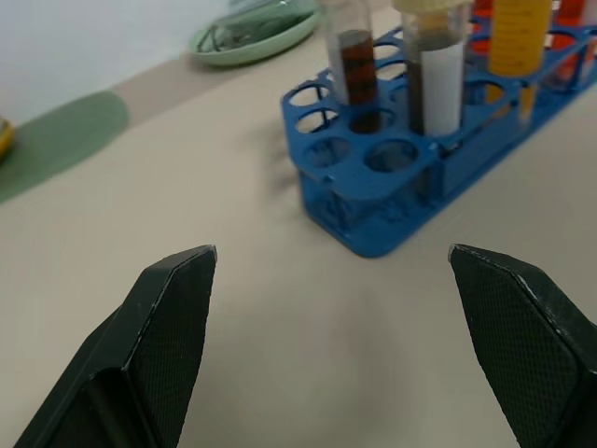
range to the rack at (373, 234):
21 centimetres
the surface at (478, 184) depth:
22 centimetres
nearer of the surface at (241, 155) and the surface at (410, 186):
The surface at (410, 186)
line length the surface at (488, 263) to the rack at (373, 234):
12 centimetres
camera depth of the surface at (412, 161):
20 centimetres
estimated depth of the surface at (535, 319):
7 centimetres
